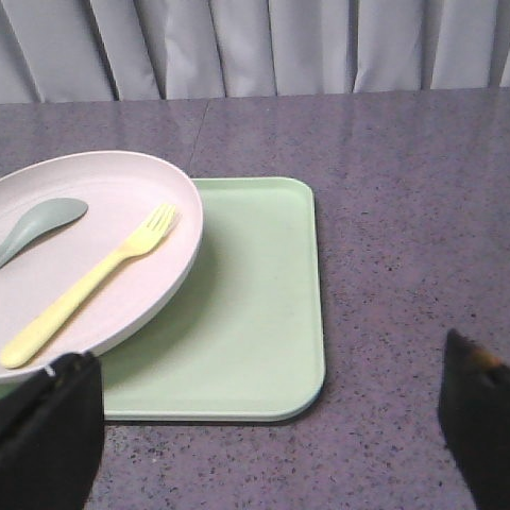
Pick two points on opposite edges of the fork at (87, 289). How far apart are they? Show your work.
True size ~ 17.8 cm
Opposite edges: (3, 366), (175, 210)
Size in pixels = sqrt((175 - 3)**2 + (366 - 210)**2) = 232 px
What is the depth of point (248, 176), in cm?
53.3
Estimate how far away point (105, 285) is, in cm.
40.5
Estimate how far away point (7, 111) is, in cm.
69.6
